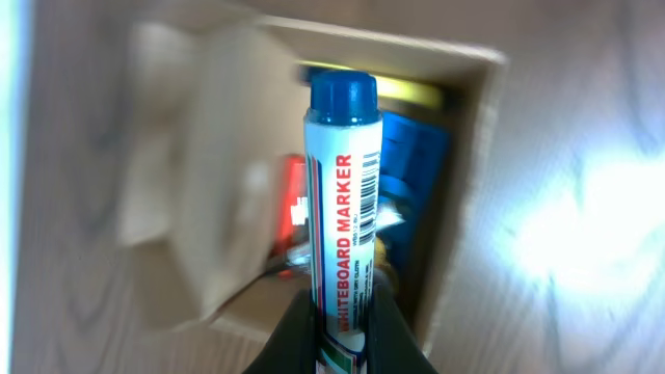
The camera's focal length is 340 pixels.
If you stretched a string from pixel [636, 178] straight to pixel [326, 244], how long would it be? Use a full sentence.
The segment joining pixel [636, 178] and pixel [326, 244] has a length of 0.285 m.
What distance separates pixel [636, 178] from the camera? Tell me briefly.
The camera depth at pixel [636, 178] is 0.247 m.
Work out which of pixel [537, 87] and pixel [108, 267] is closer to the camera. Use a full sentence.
Between pixel [537, 87] and pixel [108, 267], the one that comes first in depth is pixel [537, 87].
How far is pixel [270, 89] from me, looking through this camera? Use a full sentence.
Relative to the camera, pixel [270, 89] sits at a depth of 0.237 m.
